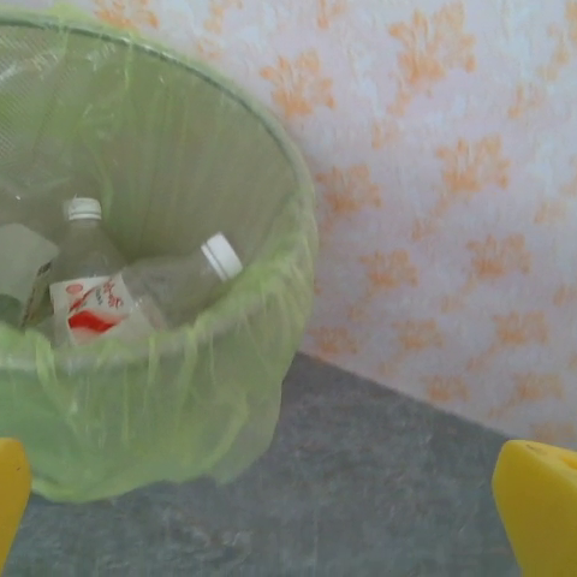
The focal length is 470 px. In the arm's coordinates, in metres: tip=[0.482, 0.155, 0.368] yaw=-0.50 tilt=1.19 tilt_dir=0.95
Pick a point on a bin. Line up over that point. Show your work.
Bin: at (185, 161)
Going straight down, the gripper lands: below the image
Gap right in the image ≈ -0.021 m
Gap up in the image ≈ 0.277 m
Image right, in the arm's axes = (cos(yaw), sin(yaw)) = (cos(-0.50), sin(-0.50)) = (0.878, -0.479)
Image up, in the arm's axes = (-sin(yaw), cos(yaw)) = (0.479, 0.878)
Move = gap right · image right + gap up · image up = -0.021 · (0.878, -0.479) + 0.277 · (0.479, 0.878) = (0.114, 0.253) m
New position = tip + move = (0.482, 0.155) + (0.114, 0.253) = (0.596, 0.408) m
Length of the move = √(0.114² + 0.253²) = 0.277 m
Lined up before moving (within 0.02 m)? 0.277 ≥ 0.02, so no
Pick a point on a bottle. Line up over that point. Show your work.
Bottle: at (158, 293)
Going straight down, the gripper lands: below the image
Gap right in the image ≈ -0.022 m
Gap up in the image ≈ 0.162 m
Image right, in the arm's axes = (cos(yaw), sin(yaw)) = (cos(-0.50), sin(-0.50)) = (0.878, -0.479)
Image up, in the arm's axes = (-sin(yaw), cos(yaw)) = (0.479, 0.878)
Move = gap right · image right + gap up · image up = -0.022 · (0.878, -0.479) + 0.162 · (0.479, 0.878) = (0.058, 0.153) m
New position = tip + move = (0.482, 0.155) + (0.058, 0.153) = (0.540, 0.308) m
Length of the move = √(0.058² + 0.153²) = 0.164 m
Lined up before moving (within 0.02 m)? 0.164 ≥ 0.02, so no
